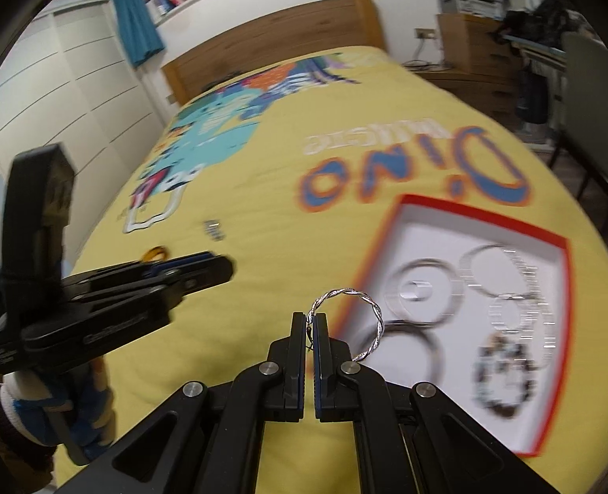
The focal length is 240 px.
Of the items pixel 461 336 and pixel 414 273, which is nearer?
pixel 461 336

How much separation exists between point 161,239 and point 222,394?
42.9 centimetres

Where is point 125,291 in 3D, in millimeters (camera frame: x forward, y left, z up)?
(94, 87, -20)

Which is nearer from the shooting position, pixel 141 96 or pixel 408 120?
pixel 408 120

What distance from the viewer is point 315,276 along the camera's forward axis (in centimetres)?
25.4

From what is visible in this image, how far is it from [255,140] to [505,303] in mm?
597

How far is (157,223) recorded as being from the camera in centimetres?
45.6

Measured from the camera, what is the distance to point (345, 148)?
0.40 meters

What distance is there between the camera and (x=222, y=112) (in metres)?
0.98

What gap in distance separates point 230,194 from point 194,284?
0.32 m

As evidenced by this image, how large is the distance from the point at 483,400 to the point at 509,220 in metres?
0.17

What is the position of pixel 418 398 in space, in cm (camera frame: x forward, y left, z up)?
(6.0, -3.6, -4.8)

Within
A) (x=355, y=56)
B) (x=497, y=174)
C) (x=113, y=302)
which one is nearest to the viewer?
(x=113, y=302)

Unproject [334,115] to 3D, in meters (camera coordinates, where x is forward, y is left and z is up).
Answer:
(0.543, -0.074, 0.330)

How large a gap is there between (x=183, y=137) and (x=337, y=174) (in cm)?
90.6

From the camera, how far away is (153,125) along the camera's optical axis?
1537mm

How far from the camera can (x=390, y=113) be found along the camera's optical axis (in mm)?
474

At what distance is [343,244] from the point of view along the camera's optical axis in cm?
27.1

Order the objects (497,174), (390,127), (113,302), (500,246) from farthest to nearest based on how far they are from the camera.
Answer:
(390,127) → (497,174) → (500,246) → (113,302)

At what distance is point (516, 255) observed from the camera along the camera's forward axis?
0.18 meters

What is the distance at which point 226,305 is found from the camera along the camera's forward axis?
0.27m

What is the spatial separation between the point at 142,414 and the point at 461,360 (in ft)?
1.17

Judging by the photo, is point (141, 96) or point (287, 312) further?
point (141, 96)
